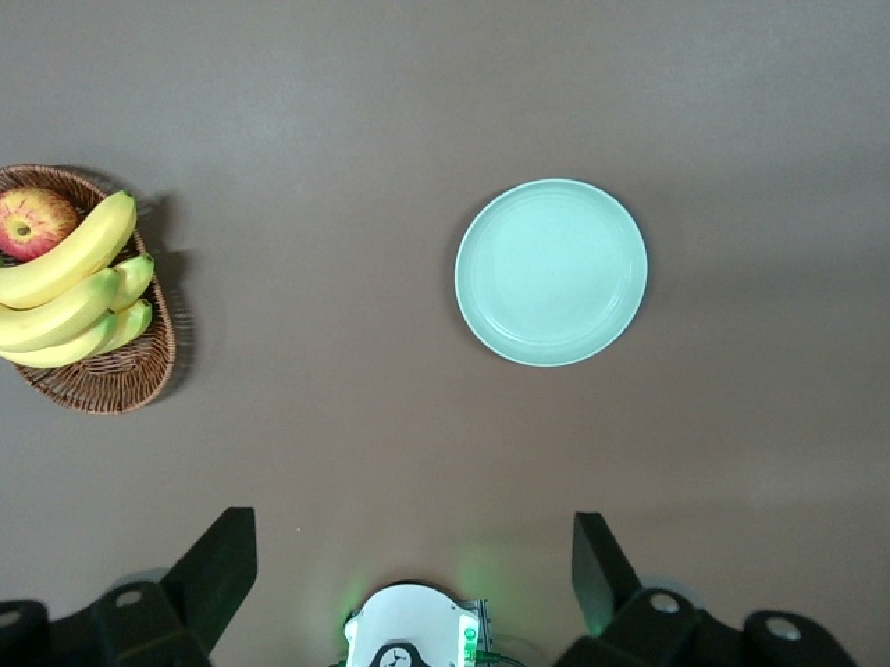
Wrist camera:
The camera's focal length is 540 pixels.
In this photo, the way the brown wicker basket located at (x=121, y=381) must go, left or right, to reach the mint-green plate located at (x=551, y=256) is right.
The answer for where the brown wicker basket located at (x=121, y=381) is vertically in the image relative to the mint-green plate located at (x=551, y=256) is down.
